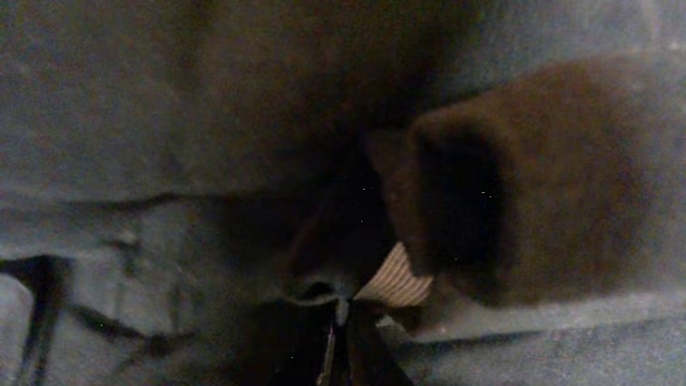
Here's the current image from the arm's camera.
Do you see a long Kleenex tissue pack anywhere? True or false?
False.
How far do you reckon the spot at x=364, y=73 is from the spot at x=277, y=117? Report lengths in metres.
0.03
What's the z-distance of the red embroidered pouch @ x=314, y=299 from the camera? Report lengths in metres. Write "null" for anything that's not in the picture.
null
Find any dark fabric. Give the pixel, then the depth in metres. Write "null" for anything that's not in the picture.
x=161, y=107, 0.10 m
